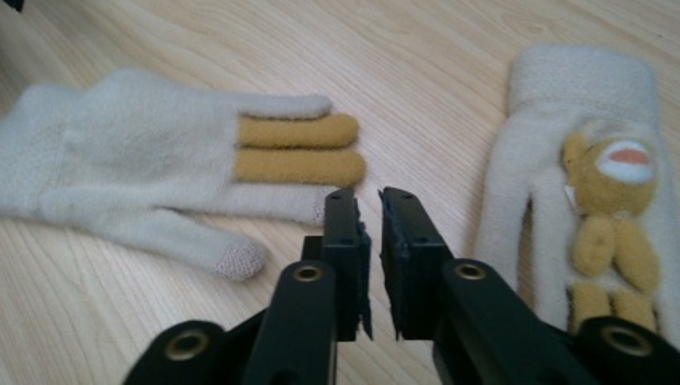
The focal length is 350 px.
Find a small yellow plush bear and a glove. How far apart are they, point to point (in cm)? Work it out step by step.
Small yellow plush bear: at (610, 167), depth ≈ 14.3 cm
Glove: at (129, 153), depth ≈ 17.3 cm
Difference in the image plane ≈ 21.7 cm
Depth difference = 17.3 − 14.3 = 3.0 cm
Distance = √(difference in the image plane² + depth difference²) = √(21.7² + 3.0²) = 21.9 cm
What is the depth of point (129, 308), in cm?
15.8
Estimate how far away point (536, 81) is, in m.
0.19
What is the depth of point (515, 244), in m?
0.16
